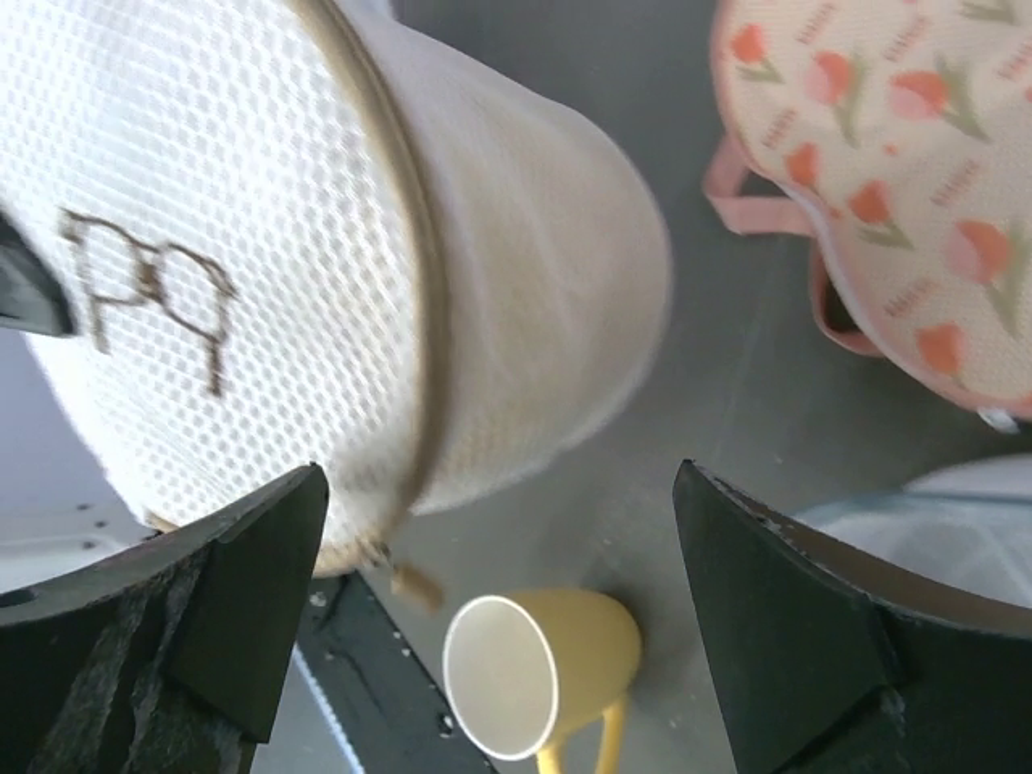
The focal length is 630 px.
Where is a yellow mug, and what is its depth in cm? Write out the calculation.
Location: (524, 694)
Edge pixels: (444, 681), (631, 681)
Span in the image = 631 − 444 = 187 px
Real span ≈ 10.7 cm
Distance from the camera = focal length × real span ÷ span in the image = 630 × 10.7 ÷ 187 = 36.0 cm
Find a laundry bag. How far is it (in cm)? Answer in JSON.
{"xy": [334, 249], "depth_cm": 12.9}
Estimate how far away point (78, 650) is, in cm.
6.3
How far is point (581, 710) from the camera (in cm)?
32.2
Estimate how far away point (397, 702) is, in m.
0.521
